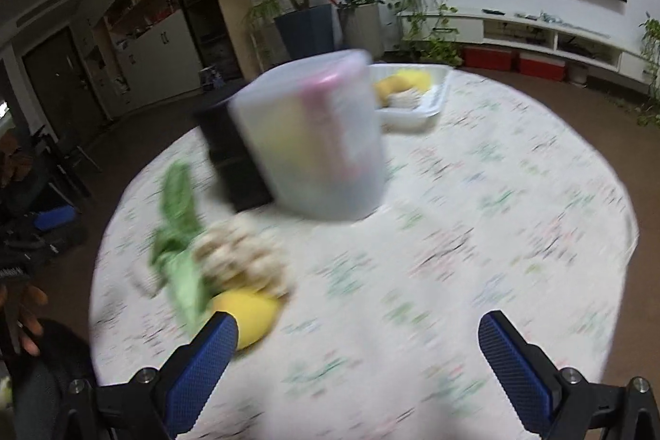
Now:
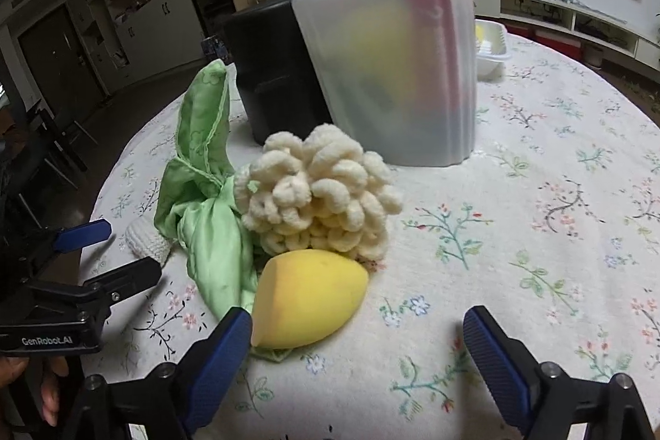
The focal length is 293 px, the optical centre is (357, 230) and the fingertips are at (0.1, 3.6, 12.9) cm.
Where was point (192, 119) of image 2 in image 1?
[169, 197]
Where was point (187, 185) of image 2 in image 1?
[169, 242]
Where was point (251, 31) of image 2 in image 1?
[208, 122]
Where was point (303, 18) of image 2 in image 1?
[238, 117]
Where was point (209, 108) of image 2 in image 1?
[181, 189]
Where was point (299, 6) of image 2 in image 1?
[235, 108]
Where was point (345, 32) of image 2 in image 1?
[266, 128]
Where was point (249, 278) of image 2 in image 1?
[207, 303]
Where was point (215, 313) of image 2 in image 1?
[186, 326]
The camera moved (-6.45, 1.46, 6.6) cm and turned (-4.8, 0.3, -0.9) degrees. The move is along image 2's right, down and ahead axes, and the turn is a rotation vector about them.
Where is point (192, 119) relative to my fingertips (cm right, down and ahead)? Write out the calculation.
Same point in image 1: (169, 197)
Lens distortion: too large to triangulate
Depth by eye ~ 13.1 cm
Right of the camera ~ -8.9 cm
Down from the camera ~ -5.9 cm
From the fingertips = (right, down, depth) - fingertips = (-8.9, -5.9, 13.1) - (0.1, 3.6, 12.9) = (-9.0, -9.5, 0.2) cm
Between the fingers? no
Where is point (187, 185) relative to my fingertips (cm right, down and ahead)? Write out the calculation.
Same point in image 1: (169, 242)
Lens distortion: too large to triangulate
Depth by eye ~ 13.6 cm
Right of the camera ~ -9.1 cm
Down from the camera ~ -2.4 cm
From the fingertips = (right, down, depth) - fingertips = (-9.1, -2.4, 13.6) - (0.1, 3.6, 12.9) = (-9.2, -6.0, 0.7) cm
Between the fingers? no
